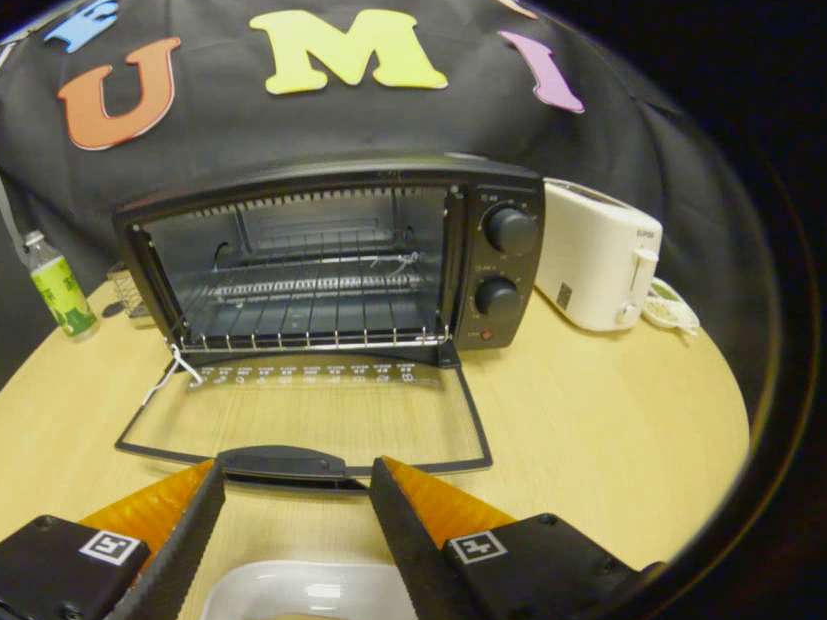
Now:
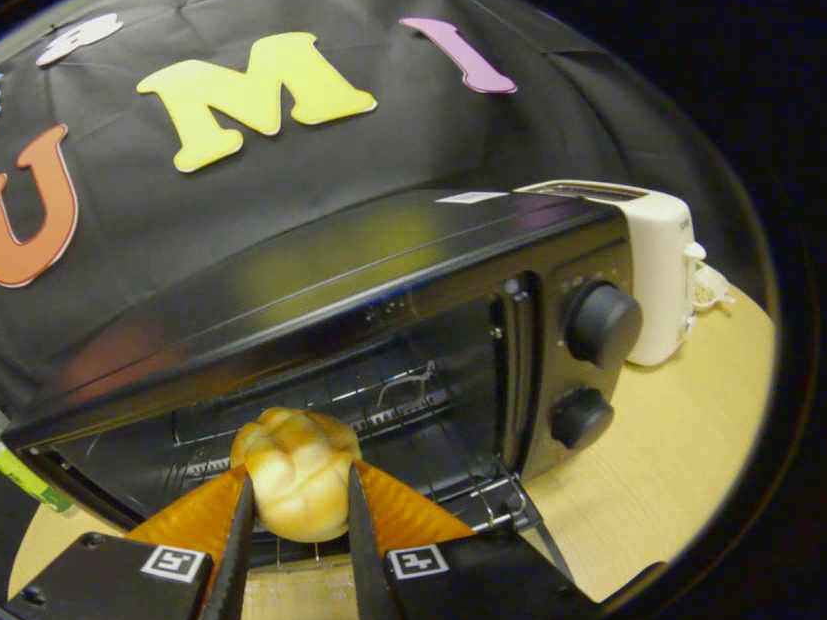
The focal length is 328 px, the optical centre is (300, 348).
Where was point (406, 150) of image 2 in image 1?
[456, 124]
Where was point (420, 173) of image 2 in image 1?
[461, 144]
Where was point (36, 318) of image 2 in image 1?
[101, 179]
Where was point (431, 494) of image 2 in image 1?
[393, 332]
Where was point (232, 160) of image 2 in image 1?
[313, 94]
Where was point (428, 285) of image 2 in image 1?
[401, 171]
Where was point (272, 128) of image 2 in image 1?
[354, 80]
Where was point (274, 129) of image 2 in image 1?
[355, 81]
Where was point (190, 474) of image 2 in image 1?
[216, 296]
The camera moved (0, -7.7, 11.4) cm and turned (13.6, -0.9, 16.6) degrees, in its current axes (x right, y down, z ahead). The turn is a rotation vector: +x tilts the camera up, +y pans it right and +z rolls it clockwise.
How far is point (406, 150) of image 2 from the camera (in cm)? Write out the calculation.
In image 1: (456, 124)
Lens distortion: too large to triangulate
Depth by eye ≈ 38.7 cm
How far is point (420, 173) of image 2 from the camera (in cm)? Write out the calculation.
In image 1: (461, 144)
Lens distortion: too large to triangulate
Depth by eye ≈ 39.9 cm
